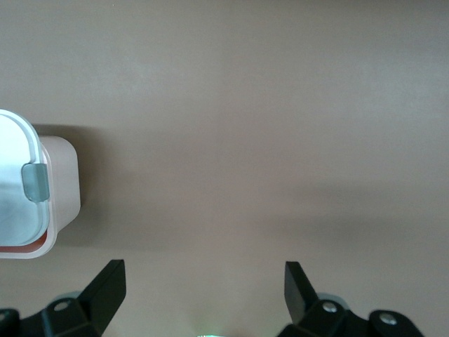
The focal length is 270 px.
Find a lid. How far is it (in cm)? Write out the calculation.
Pixel: (24, 177)
Endpoints: (24, 119), (24, 244)
Size in the image = 244 - 119 = 125 px
Real size ≈ 21.3 cm
Distance = focal length × real size / size in the image = 270 × 21.3 / 125 = 46.0 cm
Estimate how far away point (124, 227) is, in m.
0.632
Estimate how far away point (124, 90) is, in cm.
57.3
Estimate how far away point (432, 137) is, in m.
0.574
